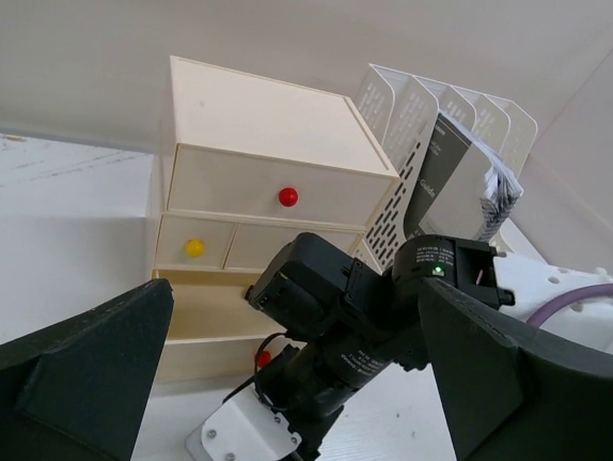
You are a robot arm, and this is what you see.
the spot at <455, 16> or the spot at <274, 202> in front: spot at <274, 202>
measured depth of the drawer box seen at <262, 118> (mm): 426
lens-to-booklet seen at <466, 187> distance (mm): 550
the file rack seen at <407, 112> range from camera (mm): 631
est. distance the file rack seen at <407, 112> to the spot at <215, 170> (mm): 368
